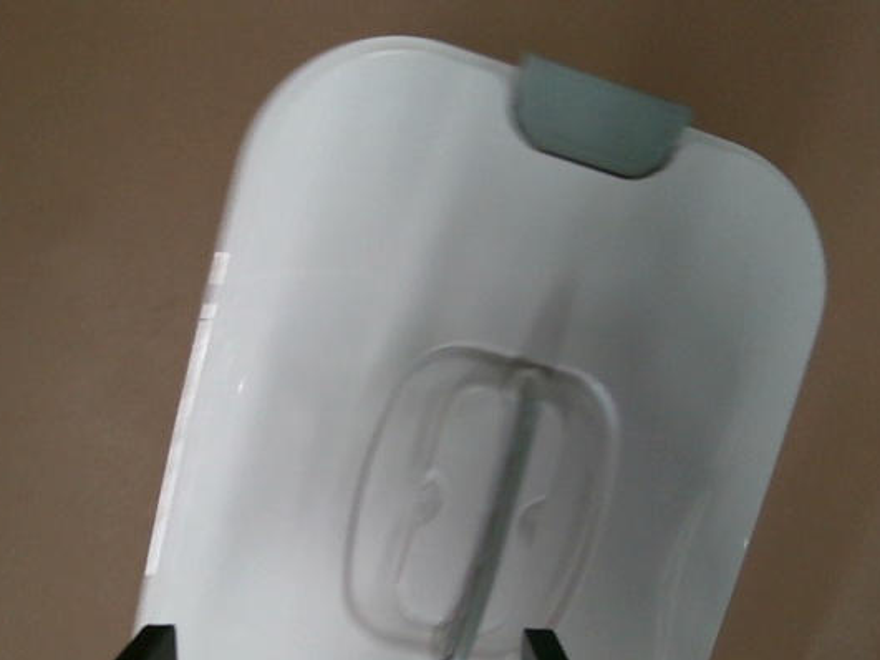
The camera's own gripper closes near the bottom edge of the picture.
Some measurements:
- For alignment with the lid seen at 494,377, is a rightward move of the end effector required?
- Yes
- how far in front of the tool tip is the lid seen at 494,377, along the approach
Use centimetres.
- About 10.5 centimetres
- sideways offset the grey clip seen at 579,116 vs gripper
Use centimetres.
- Right: 8.3 centimetres
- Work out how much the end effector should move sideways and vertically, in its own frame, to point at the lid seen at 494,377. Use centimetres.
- Right: 5.2 centimetres and up: 6.5 centimetres
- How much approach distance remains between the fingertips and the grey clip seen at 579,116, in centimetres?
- About 10.0 centimetres
